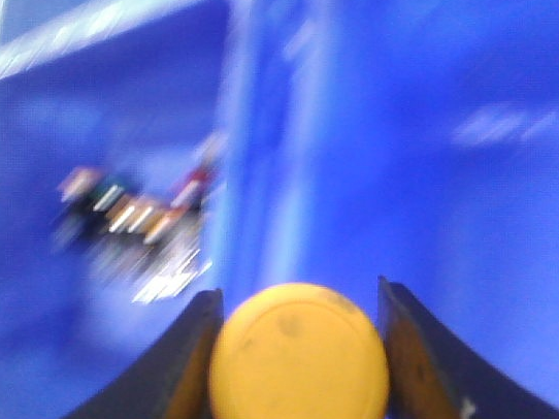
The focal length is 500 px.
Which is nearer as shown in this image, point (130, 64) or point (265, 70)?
point (265, 70)

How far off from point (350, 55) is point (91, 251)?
0.435 m

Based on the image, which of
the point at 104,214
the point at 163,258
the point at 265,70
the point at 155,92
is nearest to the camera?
the point at 265,70

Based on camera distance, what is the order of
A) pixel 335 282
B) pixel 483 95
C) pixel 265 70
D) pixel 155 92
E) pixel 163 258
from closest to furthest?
1. pixel 335 282
2. pixel 265 70
3. pixel 483 95
4. pixel 155 92
5. pixel 163 258

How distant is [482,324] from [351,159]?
0.457 ft

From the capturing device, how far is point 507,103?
299 mm

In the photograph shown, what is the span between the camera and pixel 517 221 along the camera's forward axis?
290 mm

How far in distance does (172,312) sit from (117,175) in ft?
0.605

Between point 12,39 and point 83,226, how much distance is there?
20.7 cm

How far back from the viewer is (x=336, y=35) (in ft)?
0.710

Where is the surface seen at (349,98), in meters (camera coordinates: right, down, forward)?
(0.032, -0.050, 0.227)

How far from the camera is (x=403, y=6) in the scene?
0.226 metres

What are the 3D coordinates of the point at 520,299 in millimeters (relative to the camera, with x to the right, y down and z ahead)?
(136, 51, 284)

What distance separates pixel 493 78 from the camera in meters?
0.283

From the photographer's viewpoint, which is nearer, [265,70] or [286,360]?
[286,360]

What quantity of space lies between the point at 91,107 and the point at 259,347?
0.434 meters

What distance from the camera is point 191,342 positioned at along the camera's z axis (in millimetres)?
91

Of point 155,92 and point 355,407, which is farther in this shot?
point 155,92

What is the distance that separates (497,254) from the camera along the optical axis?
295mm

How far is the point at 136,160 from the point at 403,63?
0.367 meters

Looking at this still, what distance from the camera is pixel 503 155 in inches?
11.81

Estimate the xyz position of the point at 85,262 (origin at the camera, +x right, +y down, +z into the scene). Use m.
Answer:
(-0.215, 0.058, 0.575)

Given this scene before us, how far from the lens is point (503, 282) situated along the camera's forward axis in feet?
0.955
